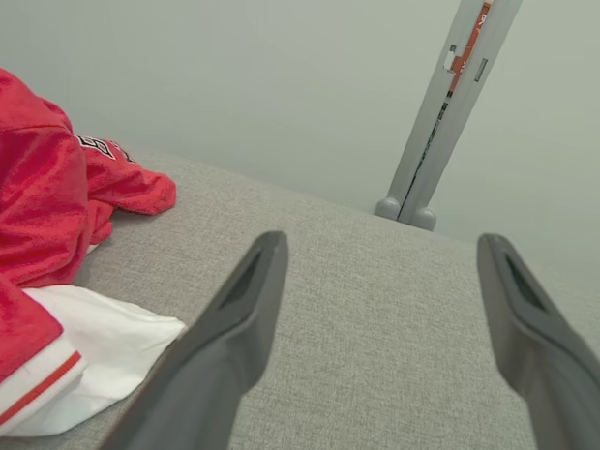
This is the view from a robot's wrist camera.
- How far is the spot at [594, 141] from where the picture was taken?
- Approx. 697 mm.
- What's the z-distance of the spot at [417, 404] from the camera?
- Approx. 270 mm.
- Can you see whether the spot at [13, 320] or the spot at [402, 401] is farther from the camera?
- The spot at [402, 401].
